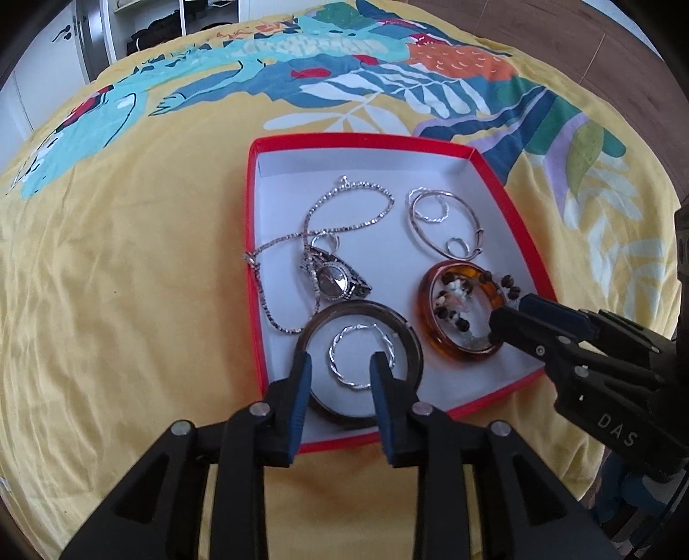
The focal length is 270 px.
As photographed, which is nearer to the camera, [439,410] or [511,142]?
[439,410]

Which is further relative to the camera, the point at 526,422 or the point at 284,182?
the point at 284,182

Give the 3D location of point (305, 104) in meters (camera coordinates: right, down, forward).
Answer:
(-0.042, -0.214, 0.248)

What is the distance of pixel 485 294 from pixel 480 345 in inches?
1.77

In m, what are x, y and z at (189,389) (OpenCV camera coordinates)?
(-0.088, 0.057, 0.127)

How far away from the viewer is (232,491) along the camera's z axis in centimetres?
4.4

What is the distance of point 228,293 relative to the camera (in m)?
0.156

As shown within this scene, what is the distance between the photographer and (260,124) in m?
0.226

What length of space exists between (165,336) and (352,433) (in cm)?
12.7

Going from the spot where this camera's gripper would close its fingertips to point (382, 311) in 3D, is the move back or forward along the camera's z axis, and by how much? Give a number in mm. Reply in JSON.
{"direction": "forward", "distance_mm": 29}

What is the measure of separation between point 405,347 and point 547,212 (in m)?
0.205

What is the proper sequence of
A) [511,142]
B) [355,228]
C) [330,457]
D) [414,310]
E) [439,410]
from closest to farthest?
1. [439,410]
2. [330,457]
3. [414,310]
4. [355,228]
5. [511,142]

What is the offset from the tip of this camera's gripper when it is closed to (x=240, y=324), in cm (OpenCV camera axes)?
(-5.9, -1.5, 1.8)

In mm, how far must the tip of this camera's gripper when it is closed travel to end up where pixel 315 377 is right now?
25

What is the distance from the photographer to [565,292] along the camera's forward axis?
17.1cm

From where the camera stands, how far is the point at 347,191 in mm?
203

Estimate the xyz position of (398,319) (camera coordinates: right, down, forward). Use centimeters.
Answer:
(3.5, 1.8, 15.8)

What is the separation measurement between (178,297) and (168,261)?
0.033 metres

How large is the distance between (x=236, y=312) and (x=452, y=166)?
229 mm

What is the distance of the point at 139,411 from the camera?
0.376ft

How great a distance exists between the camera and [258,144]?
17.0 centimetres

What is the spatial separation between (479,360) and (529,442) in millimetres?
81

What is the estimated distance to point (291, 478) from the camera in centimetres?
11.6

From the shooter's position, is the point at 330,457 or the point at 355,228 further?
the point at 355,228

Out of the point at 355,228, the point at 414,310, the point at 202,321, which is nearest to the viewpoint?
the point at 202,321

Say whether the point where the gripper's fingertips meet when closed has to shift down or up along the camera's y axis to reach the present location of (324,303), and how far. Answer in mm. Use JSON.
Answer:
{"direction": "up", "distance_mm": 27}

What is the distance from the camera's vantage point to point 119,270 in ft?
0.502
